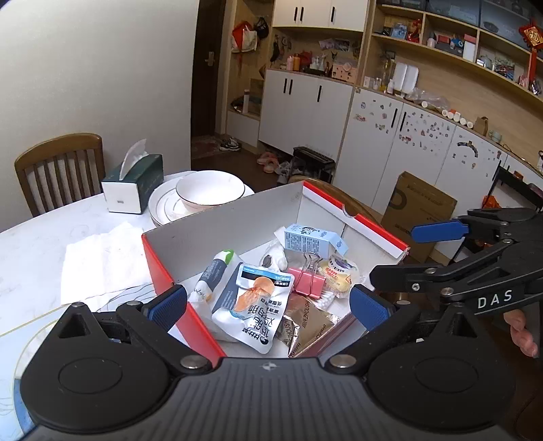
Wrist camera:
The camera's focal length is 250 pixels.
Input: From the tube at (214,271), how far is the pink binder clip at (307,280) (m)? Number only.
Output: 0.122
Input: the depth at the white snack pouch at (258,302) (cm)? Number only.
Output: 27.9
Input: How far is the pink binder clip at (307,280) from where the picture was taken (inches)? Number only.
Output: 13.0
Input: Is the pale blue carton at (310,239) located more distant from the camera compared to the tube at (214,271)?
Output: yes
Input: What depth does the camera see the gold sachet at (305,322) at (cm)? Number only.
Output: 27.9
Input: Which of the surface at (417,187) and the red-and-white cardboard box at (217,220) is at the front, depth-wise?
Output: red-and-white cardboard box at (217,220)
